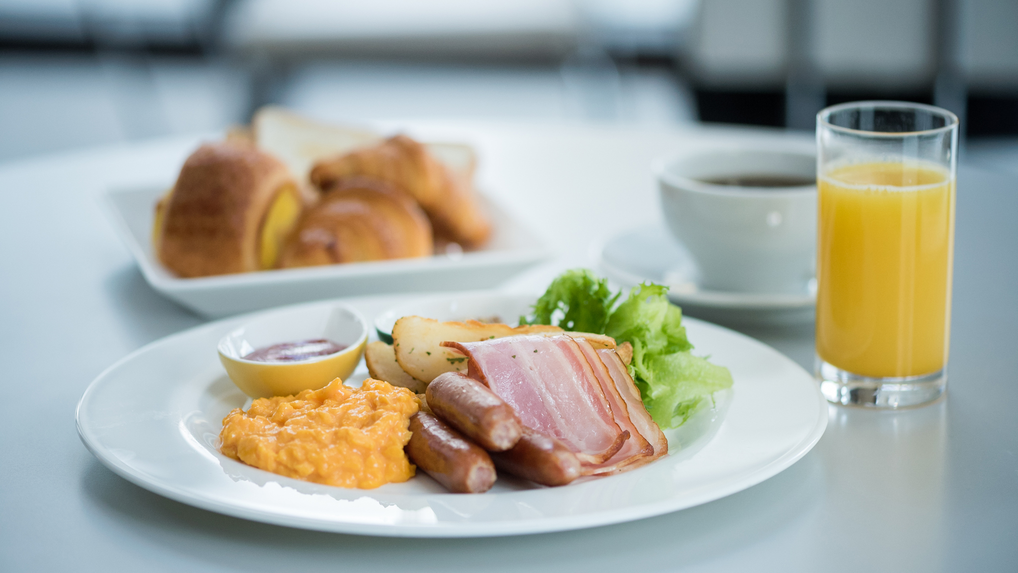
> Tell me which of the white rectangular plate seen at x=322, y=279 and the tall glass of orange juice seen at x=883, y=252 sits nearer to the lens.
tall glass of orange juice
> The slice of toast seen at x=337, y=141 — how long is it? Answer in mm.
135
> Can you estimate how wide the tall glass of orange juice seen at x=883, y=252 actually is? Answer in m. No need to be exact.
0.05
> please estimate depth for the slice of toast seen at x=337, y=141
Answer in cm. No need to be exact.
85
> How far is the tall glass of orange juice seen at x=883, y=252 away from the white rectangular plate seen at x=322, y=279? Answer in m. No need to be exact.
0.25
